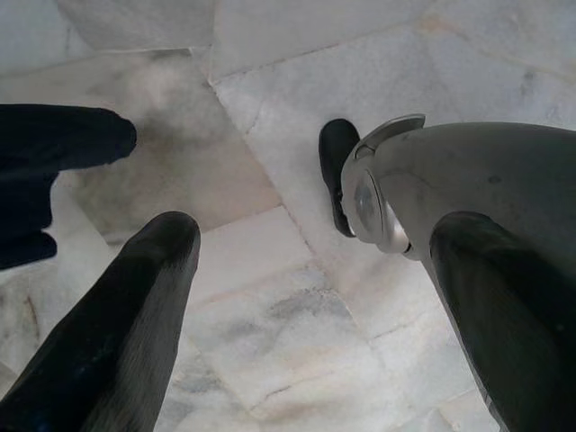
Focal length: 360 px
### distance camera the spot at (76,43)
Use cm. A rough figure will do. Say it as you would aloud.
fifty-three centimetres

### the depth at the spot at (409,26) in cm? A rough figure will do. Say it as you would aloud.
fifty-three centimetres

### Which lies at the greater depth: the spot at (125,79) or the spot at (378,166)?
the spot at (125,79)

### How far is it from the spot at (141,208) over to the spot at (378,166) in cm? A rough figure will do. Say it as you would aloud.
forty-nine centimetres

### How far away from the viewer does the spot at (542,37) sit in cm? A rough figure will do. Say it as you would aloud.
fifty-four centimetres

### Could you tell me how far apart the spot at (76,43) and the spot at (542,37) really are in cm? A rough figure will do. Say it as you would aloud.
seventy centimetres

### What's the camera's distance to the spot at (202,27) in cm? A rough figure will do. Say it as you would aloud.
fifty-three centimetres

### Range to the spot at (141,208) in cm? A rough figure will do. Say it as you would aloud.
fifty-nine centimetres

